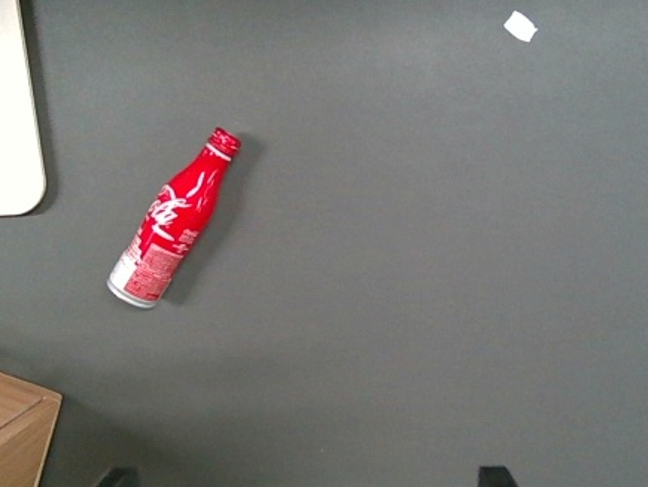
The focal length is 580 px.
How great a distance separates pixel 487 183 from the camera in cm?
56.9

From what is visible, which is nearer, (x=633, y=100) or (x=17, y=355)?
(x=633, y=100)

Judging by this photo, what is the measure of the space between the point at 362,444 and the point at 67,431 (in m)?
0.320

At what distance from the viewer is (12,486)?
21.48 inches

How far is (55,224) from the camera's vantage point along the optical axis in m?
0.590

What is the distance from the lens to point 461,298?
0.583 meters

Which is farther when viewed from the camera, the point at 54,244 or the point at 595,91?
the point at 54,244

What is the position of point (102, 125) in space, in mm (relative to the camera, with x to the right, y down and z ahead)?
(-218, -115, 577)

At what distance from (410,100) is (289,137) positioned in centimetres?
12.3

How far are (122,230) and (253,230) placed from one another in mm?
134

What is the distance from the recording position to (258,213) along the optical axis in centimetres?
58.2

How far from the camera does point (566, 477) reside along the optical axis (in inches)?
23.66

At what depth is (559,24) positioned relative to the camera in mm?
550

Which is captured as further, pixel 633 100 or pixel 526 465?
pixel 526 465

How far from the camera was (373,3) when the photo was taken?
0.555 m

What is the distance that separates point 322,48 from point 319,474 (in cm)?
44.1

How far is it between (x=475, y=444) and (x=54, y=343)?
0.462m

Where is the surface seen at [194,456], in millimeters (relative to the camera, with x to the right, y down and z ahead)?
(-141, 232, 613)

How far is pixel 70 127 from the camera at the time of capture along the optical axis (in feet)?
1.898

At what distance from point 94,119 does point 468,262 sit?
15.65 inches

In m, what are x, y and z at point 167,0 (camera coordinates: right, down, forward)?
(-0.148, -0.230, 0.562)
